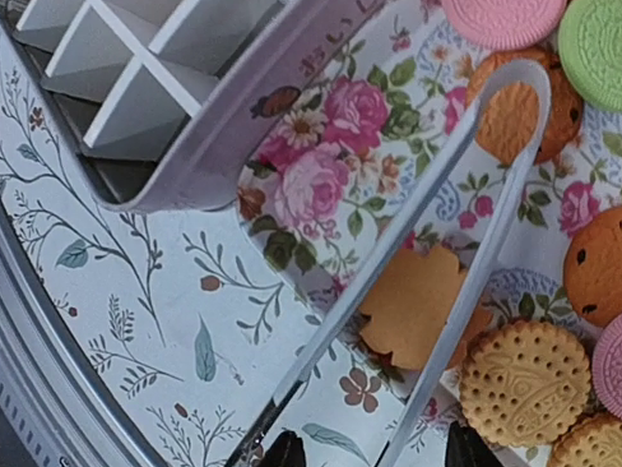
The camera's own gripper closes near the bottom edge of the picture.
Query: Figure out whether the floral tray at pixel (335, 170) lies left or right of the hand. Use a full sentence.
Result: Relative to the end effector, the floral tray at pixel (335, 170) falls on the left.
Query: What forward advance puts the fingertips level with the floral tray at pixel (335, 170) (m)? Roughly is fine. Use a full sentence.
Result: Looking down the gripper's axis, the fingertips are behind the floral tray at pixel (335, 170) by 0.09 metres.
